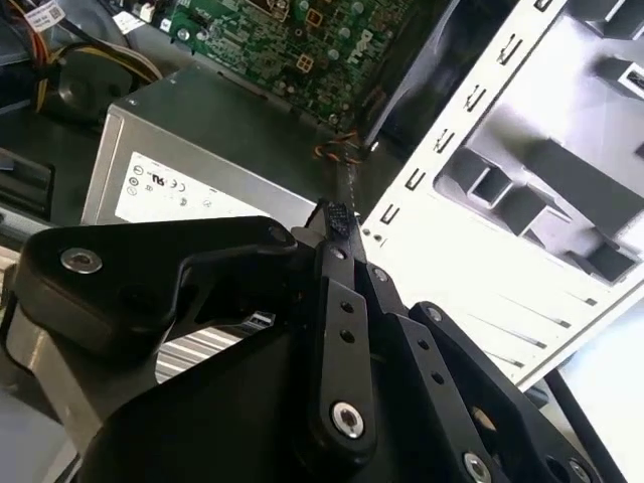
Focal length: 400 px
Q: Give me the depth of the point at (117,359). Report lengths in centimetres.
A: About 6.6 centimetres.
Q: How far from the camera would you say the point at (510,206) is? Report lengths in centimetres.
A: It's about 38.2 centimetres away.
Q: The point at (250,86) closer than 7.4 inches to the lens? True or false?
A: False
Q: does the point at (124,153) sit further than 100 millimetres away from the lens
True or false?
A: True
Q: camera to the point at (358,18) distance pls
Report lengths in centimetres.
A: Depth: 29.7 centimetres.
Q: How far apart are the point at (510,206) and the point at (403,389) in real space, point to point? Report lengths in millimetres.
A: Estimated: 350 millimetres.
